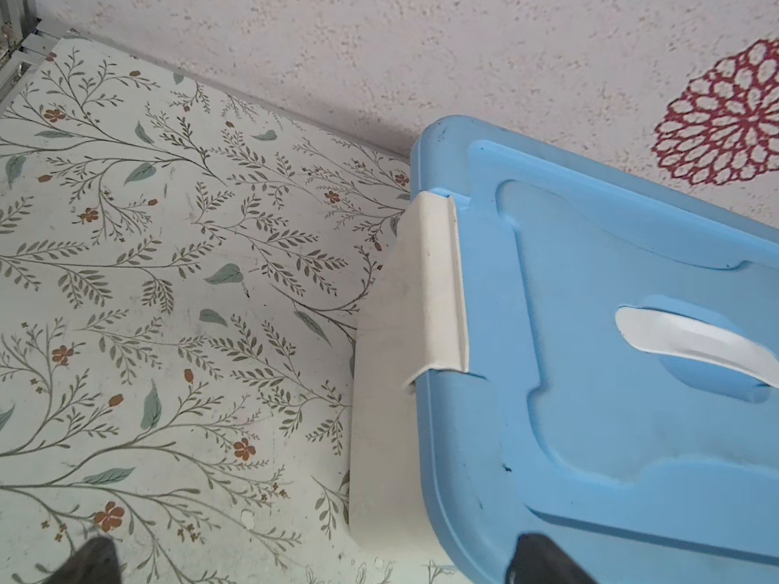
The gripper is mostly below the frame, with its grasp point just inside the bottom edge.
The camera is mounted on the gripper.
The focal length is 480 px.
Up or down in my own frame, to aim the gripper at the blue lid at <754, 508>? Go down.
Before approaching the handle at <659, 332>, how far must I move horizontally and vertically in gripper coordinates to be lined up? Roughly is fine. It's 179 mm to the right and 45 mm down in the gripper's frame.
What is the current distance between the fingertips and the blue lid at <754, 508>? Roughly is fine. 238 mm in a straight line.
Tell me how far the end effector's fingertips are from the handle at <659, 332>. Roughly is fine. About 240 mm from the handle at <659, 332>.
